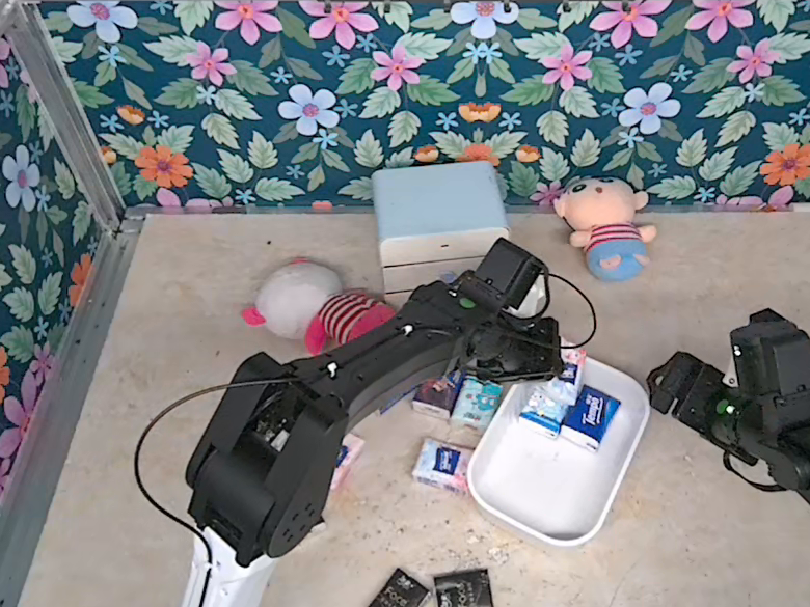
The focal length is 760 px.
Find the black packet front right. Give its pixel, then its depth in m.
(459, 594), 0.833 m
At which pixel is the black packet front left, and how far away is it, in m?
(400, 596), 0.830 m
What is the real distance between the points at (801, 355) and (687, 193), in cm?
64.7
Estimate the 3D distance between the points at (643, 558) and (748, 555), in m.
0.123
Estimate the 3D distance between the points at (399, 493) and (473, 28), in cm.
61.3
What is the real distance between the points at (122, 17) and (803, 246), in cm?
104.8
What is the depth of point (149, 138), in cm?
115.7
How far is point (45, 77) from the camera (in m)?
1.038
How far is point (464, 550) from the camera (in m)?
0.884
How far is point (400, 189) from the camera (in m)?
1.038
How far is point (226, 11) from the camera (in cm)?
99.7
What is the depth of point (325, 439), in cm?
53.0
